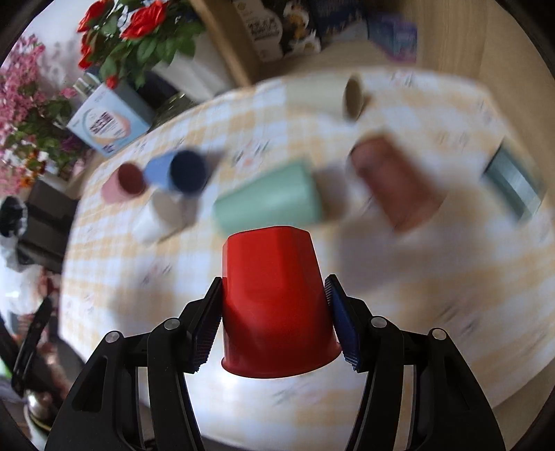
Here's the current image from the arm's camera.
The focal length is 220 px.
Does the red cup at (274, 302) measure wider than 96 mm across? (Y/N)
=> N.
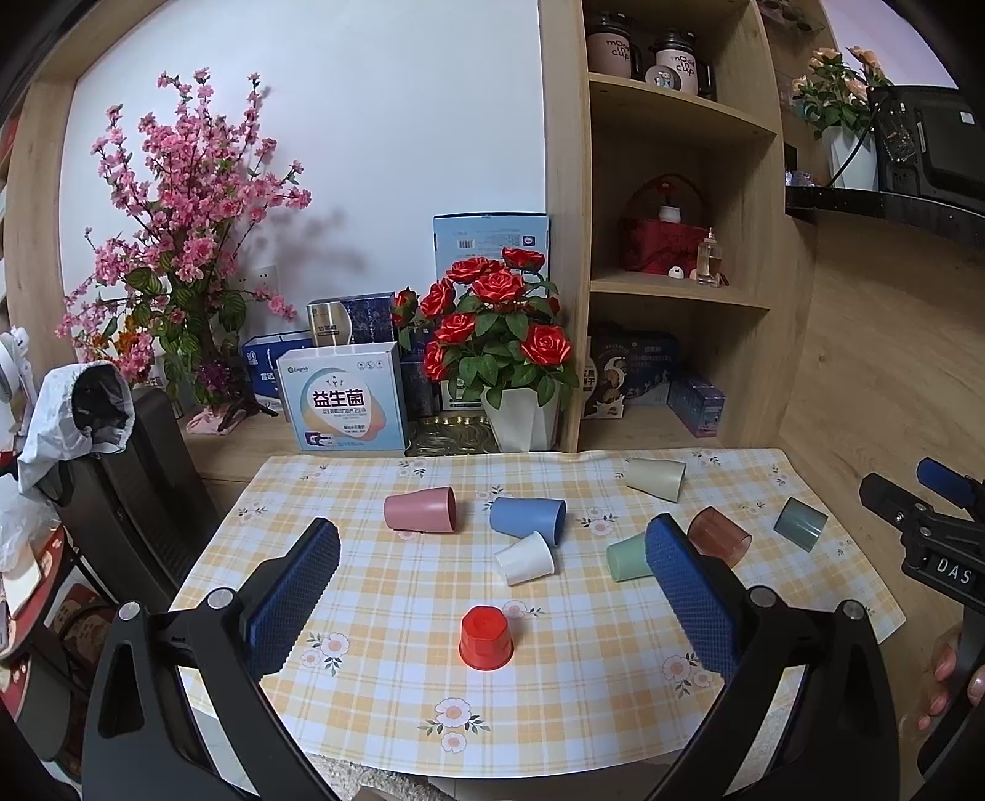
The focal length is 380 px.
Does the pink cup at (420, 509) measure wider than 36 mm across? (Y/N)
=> Y.
